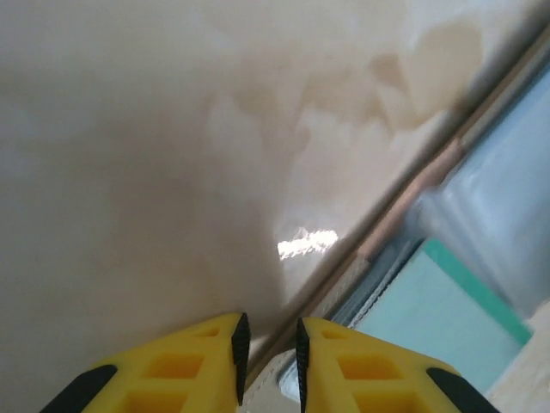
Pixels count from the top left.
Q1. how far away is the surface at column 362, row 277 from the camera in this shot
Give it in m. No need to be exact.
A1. 0.10

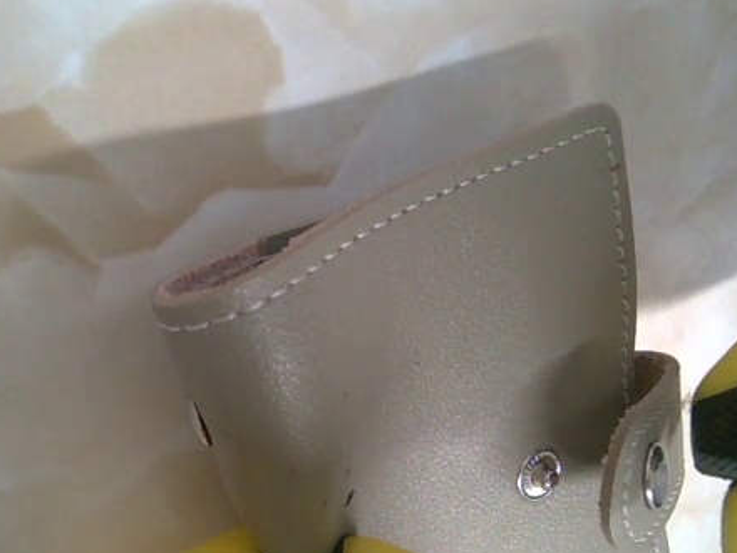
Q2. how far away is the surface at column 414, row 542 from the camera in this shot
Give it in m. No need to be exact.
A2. 0.09

